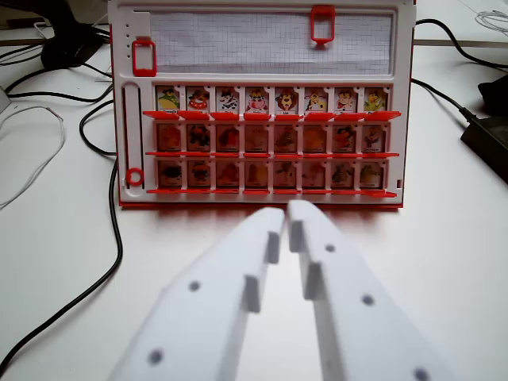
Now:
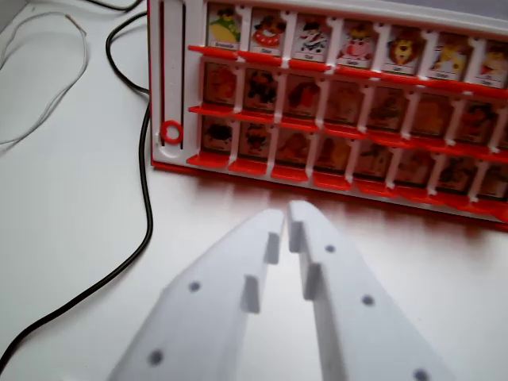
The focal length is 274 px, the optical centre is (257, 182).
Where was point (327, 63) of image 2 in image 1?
[239, 114]
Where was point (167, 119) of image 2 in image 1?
[130, 167]
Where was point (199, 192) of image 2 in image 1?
[160, 221]
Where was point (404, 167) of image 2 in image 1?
[306, 176]
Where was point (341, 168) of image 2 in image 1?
[265, 184]
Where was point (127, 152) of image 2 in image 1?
[99, 199]
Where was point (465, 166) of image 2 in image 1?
[346, 168]
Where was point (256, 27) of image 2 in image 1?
[190, 98]
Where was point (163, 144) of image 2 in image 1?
[128, 187]
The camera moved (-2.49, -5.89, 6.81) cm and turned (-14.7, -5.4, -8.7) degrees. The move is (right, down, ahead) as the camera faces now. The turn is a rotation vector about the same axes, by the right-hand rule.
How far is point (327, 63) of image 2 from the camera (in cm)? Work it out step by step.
In image 1: (239, 114)
Lens distortion: small
With the camera's turn undone = (239, 114) rotated by (14.7, 5.4, 8.7) degrees = (282, 32)
Parallax in x = 282 - 327 = -45 px
Pixels from centre = 282 - 257 = 25 px
Depth = (focal length * move right - pixels from centre * move ahead) / parallax = (274 * (-2.49) - 25 * 6.81) / (-45) = (-682.26 - 170.25) / (-45) = -852.51 / (-45) = 18.9 cm
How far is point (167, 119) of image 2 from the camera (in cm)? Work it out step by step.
In image 1: (130, 167)
Lens distortion: small
With the camera's turn undone = (130, 167) rotated by (14.7, 5.4, 8.7) degrees = (163, 78)
Parallax in y = 78 - 119 = -41 px
Pixels from centre = 78 - 182 = -104 px
Depth = (focal length * move down - pixels from centre * move ahead) / parallax = (274 * (-5.89) - (-104) * 6.81) / (-41) = (-1613.86 - (-708.24)) / (-41) = -905.62 / (-41) = 22.1 cm
